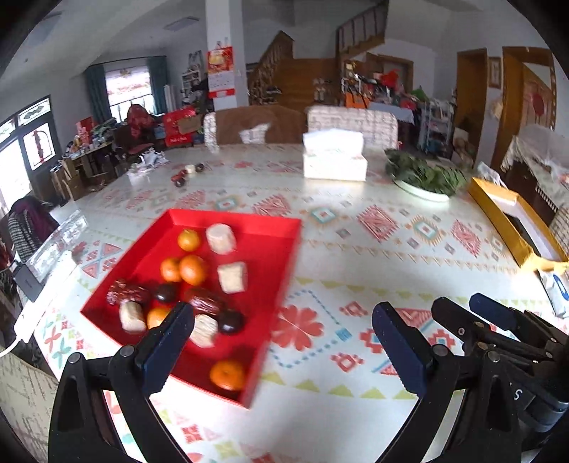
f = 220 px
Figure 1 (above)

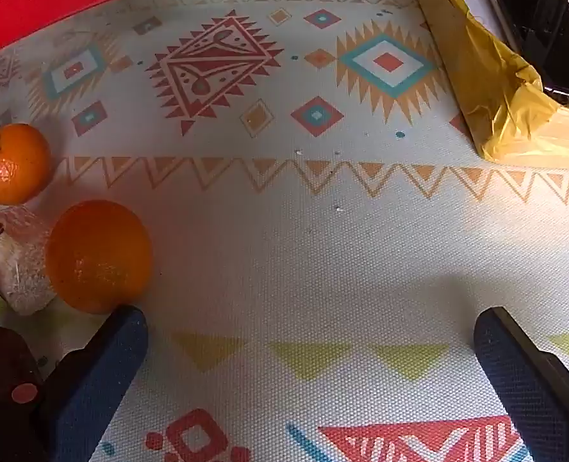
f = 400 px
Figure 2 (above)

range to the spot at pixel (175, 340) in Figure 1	8 cm
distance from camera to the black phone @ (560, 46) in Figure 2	18 cm
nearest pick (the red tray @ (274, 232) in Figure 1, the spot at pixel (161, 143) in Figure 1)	the red tray @ (274, 232) in Figure 1
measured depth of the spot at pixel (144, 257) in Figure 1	30 cm
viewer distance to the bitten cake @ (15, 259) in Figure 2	10 cm
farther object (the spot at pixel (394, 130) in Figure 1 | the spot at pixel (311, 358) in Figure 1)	the spot at pixel (394, 130) in Figure 1
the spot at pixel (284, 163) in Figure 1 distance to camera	57 cm
